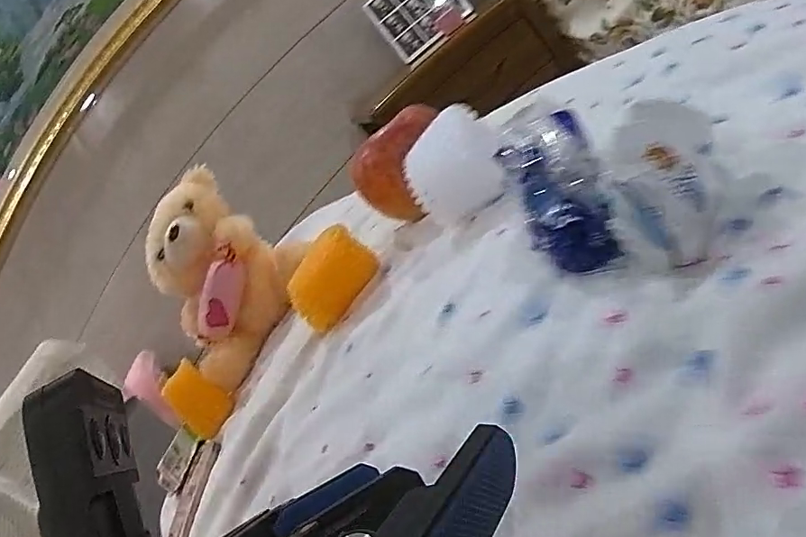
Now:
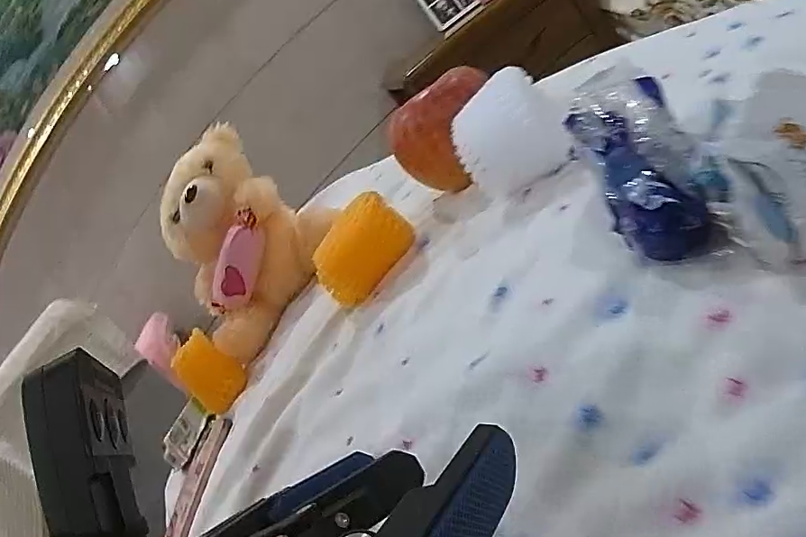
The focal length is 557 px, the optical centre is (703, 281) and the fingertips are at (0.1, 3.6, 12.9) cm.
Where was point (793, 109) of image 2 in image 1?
[665, 134]
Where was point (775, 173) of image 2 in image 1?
[651, 191]
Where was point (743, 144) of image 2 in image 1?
[620, 168]
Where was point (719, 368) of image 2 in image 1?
[612, 360]
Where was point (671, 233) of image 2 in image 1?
[580, 248]
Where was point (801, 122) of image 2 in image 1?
[668, 145]
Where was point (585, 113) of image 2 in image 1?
[510, 146]
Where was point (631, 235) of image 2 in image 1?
[547, 251]
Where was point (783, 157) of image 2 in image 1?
[653, 177]
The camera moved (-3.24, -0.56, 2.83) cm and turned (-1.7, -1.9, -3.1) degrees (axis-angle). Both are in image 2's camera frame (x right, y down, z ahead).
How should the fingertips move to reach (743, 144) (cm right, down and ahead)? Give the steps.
Match in image 1: (620, 168)
Lens distortion: small
Without the rotation = (620, 168) rotated by (1.7, 1.9, 3.1) degrees = (645, 147)
Shift in x = 645 - 743 = -98 px
Pixels from centre = 645 - 703 = -58 px
Depth = (focal length * move right - pixels from centre * move ahead) / shift = (557 * (-3.24) - (-58) * 2.83) / (-98) = (-1804.68 - (-164.14)) / (-98) = -1640.54 / (-98) = 16.7 cm
Right of the camera = (x - centre x) * depth / focal length = (743 - 703) * 16.7 / 557 = 1.2 cm
Down from the camera = (y - centre y) * depth / focal length = (144 - 281) * 16.7 / 557 = -4.1 cm
Offset = (right, down, depth) - fingertips = (1.2, -4.1, 16.7) - (0.1, 3.6, 12.9) = (1.1, -7.7, 3.8) cm
Between the fingers? no
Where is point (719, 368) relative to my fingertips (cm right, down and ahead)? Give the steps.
Match in image 1: (612, 360)
Lens distortion: small
Without the rotation = (612, 360) rotated by (1.7, 1.9, 3.1) degrees = (628, 338)
Shift in x = 628 - 719 = -91 px
Pixels from centre = 628 - 703 = -75 px
Depth = (focal length * move right - pixels from centre * move ahead) / shift = (557 * (-3.24) - (-75) * 2.83) / (-91) = (-1804.68 - (-212.25)) / (-91) = -1592.43 / (-91) = 17.5 cm
Right of the camera = (x - centre x) * depth / focal length = (719 - 703) * 17.5 / 557 = 0.5 cm
Down from the camera = (y - centre y) * depth / focal length = (368 - 281) * 17.5 / 557 = 2.7 cm
Offset = (right, down, depth) - fingertips = (0.5, 2.7, 17.5) - (0.1, 3.6, 12.9) = (0.4, -0.9, 4.6) cm
Between the fingers? no
